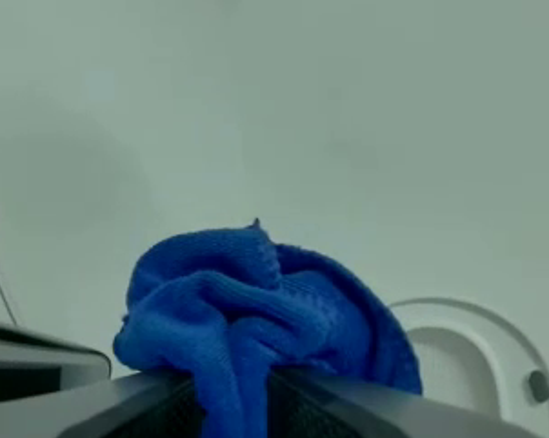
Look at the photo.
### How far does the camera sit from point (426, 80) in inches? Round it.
~21 inches

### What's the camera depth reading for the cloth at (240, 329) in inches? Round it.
~4 inches

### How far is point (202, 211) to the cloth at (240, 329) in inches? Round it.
~27 inches

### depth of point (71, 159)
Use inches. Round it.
~18 inches

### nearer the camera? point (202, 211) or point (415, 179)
point (415, 179)

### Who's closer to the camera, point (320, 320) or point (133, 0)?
point (320, 320)

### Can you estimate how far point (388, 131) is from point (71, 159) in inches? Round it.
~27 inches

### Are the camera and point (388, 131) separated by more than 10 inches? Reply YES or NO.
YES

